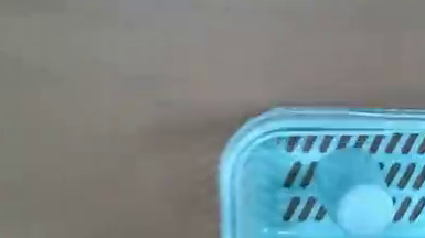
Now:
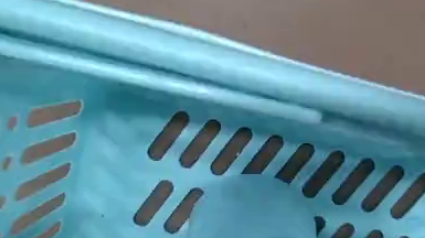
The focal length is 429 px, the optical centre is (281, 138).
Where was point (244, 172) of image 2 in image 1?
[337, 148]
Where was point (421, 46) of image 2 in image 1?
[416, 62]
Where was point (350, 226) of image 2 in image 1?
[397, 163]
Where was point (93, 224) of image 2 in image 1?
[263, 192]
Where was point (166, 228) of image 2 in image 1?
[301, 186]
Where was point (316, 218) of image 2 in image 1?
[379, 163]
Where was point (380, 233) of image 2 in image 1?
[414, 164]
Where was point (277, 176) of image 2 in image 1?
[354, 146]
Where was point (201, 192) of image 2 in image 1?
[316, 163]
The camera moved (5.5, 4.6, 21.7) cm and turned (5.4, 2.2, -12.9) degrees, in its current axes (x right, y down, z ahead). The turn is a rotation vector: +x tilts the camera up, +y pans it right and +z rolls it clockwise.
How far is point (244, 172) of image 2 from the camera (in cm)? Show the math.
Match in image 1: (337, 148)
Lens distortion: small
Corrected for the turn = (337, 148) rotated by (-5.4, -2.2, 12.9) degrees = (313, 199)
Shift in x = 313 − 244 = 69 px
Pixels from centre = 313 − 281 = 32 px
Depth = (focal length × move right − pixels from centre × move ahead) ÷ shift = (429 × 5.5 − 32 × 21.7) ÷ 69 = (2359.5 − 694.4) ÷ 69 = 1665.1 ÷ 69 = 24.1 cm
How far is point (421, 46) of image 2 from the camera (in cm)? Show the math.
Match in image 1: (416, 62)
Lens distortion: small
Corrected for the turn = (416, 62) rotated by (-5.4, -2.2, 12.9) degrees = (406, 133)
Shift in y = 133 − 46 = 87 px
Pixels from centre = 133 − 138 = -5 px
Depth = (focal length × move down − pixels from centre × move ahead) ÷ shift = (429 × 4.6 − (-5) × 21.7) ÷ 87 = (1973.4 − (-108.5)) ÷ 87 = 2081.9 ÷ 87 = 23.9 cm
